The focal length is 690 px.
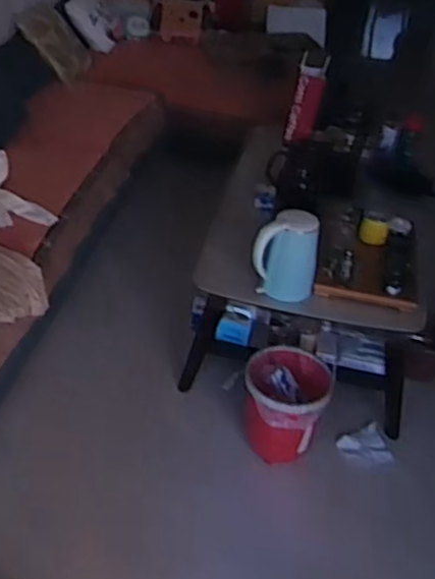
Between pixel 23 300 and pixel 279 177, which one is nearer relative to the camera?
pixel 23 300

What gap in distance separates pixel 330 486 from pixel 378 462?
0.26m

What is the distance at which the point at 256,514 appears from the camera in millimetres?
2012

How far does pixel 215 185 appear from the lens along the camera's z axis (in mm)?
2596

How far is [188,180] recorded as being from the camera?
2.69 meters

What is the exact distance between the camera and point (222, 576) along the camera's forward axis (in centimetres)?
202.9

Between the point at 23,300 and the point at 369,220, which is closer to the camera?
the point at 23,300

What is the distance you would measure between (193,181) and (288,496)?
1.27 meters

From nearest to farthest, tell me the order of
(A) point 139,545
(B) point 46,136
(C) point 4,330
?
1. (C) point 4,330
2. (A) point 139,545
3. (B) point 46,136

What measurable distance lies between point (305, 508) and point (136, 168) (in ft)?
5.08

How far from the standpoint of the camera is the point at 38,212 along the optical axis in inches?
91.06

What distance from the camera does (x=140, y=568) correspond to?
7.051ft

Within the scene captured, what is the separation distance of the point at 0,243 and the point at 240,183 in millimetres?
890

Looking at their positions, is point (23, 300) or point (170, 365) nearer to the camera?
point (23, 300)

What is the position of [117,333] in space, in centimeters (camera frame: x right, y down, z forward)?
(-33.8, 14.8, 231.4)

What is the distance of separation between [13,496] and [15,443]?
173mm

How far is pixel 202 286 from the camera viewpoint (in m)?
2.12

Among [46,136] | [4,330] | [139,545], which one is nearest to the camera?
[4,330]

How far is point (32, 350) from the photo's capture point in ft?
7.74

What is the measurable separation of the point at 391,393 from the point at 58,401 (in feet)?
3.60

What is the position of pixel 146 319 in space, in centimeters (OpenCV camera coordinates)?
(-23.8, 9.8, 228.4)

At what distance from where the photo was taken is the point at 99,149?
2.76 m

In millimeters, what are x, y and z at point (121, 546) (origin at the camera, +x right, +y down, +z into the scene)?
(-304, 818, 2185)
